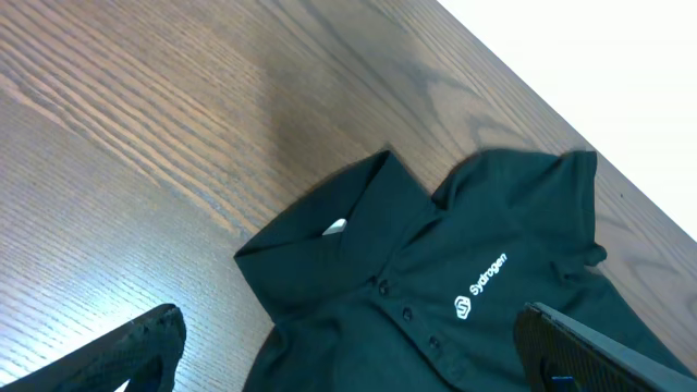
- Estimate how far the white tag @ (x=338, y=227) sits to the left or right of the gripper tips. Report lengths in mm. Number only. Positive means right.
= -13
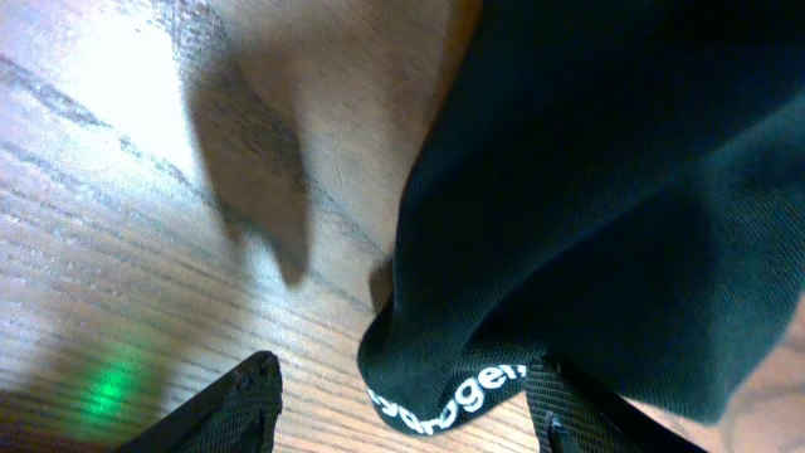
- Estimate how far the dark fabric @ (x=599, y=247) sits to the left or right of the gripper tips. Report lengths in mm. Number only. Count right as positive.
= 48
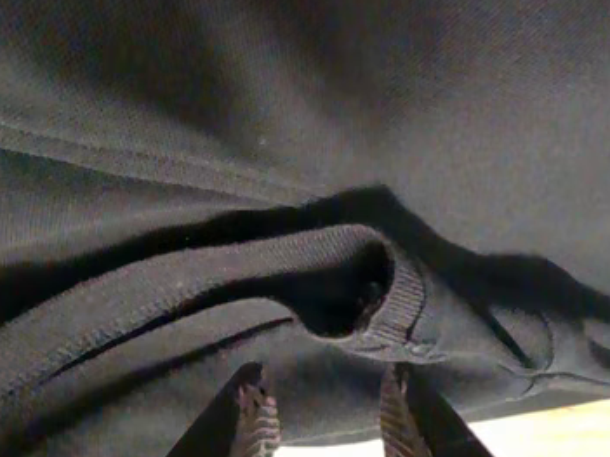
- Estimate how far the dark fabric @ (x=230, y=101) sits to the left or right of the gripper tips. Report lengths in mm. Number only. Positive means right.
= -20
